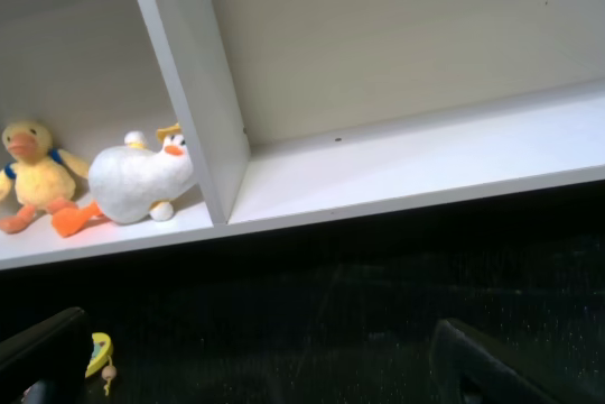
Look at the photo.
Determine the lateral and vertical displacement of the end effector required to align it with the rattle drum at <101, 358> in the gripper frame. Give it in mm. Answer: Move the gripper 150 millimeters left and 201 millimeters down.
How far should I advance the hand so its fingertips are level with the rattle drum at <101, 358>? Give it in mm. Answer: The rattle drum at <101, 358> is 146 millimeters ahead.
